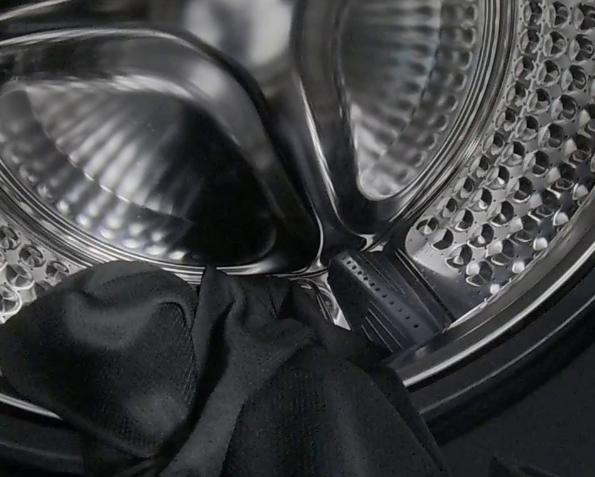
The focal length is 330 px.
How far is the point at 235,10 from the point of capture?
8.18 inches

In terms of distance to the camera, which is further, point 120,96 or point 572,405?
point 120,96

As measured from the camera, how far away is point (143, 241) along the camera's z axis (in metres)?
0.312

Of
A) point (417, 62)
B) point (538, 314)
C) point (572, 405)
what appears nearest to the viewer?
point (572, 405)

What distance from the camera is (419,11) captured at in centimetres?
26.3

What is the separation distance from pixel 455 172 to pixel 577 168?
0.407 feet

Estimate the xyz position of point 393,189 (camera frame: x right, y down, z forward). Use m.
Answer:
(0.100, -0.054, 0.339)

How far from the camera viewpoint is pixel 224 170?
283mm

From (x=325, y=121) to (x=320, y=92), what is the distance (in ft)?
0.081

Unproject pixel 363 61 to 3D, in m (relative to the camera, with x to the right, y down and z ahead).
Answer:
(0.054, -0.155, 0.267)

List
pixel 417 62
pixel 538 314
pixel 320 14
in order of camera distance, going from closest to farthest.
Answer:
1. pixel 538 314
2. pixel 320 14
3. pixel 417 62

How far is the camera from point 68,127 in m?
0.237

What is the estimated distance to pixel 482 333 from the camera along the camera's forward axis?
0.424 feet

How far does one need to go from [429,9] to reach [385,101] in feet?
0.326

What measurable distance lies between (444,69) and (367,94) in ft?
0.291

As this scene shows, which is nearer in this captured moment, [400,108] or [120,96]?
[120,96]

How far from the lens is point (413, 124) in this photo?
312mm

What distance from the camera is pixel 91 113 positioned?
0.783ft

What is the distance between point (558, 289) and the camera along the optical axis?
11.4 cm

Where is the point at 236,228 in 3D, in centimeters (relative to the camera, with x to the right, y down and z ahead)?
(-5.9, -1.0, 31.8)

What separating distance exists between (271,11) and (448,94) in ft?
0.616

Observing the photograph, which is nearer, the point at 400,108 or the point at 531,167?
the point at 531,167

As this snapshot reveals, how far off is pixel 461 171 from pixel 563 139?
106 mm
